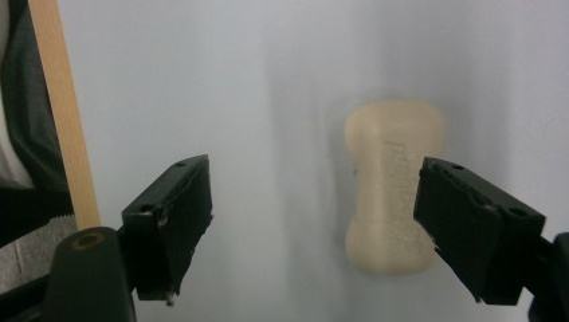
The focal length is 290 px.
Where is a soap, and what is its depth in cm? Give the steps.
Position in the image: (392, 153)
Endpoints: (394, 99), (394, 274)
Size in the image = 274 − 99 = 175 px
Real size ≈ 8.9 cm
Distance = focal length × real size ÷ size in the image = 290 × 8.9 ÷ 175 = 14.7 cm
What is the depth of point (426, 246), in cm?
14.3
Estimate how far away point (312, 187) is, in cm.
17.3
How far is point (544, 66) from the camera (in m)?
0.159
